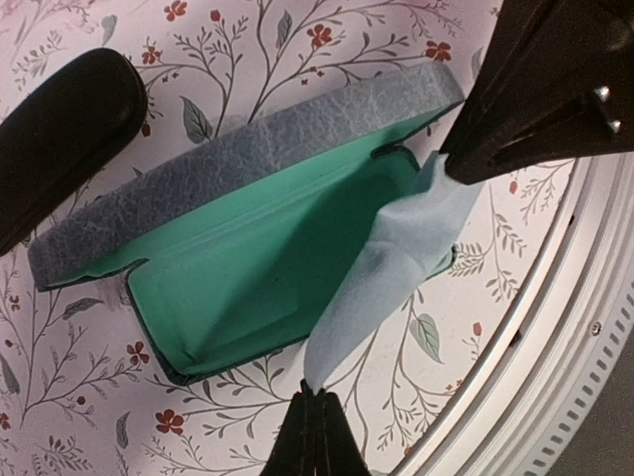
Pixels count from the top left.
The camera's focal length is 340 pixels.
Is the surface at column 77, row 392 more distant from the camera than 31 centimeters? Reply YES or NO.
NO
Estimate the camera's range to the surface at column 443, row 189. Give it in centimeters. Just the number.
12.3
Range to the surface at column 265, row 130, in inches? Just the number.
3.6
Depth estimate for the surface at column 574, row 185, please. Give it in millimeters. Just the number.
185
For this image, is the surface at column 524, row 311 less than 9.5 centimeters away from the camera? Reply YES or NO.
NO
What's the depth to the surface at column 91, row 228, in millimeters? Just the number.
86
